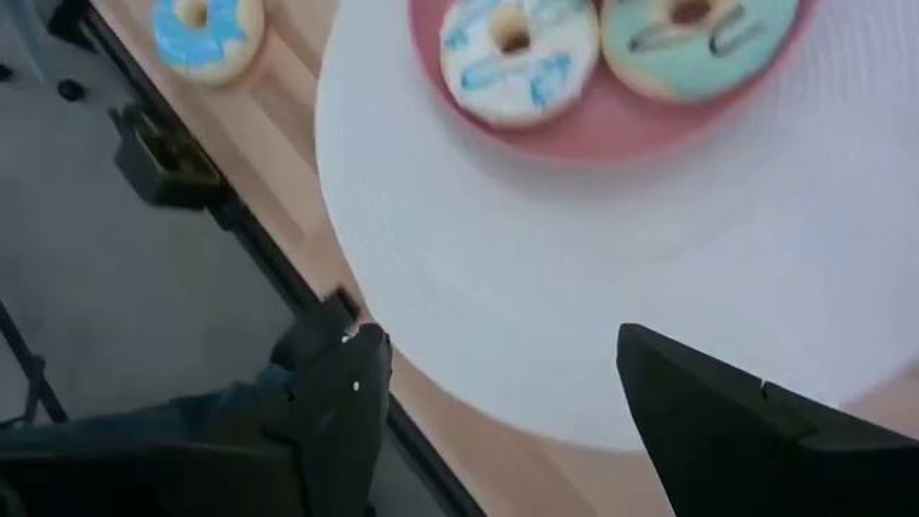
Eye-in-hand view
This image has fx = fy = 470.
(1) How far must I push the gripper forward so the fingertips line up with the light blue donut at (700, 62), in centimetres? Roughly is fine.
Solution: 13 cm
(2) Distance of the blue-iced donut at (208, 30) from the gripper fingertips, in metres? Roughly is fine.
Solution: 0.31 m
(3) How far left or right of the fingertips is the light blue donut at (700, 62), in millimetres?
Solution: right by 95 mm
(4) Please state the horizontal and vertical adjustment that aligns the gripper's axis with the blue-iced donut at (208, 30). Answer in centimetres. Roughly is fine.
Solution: left by 18 cm; up by 9 cm
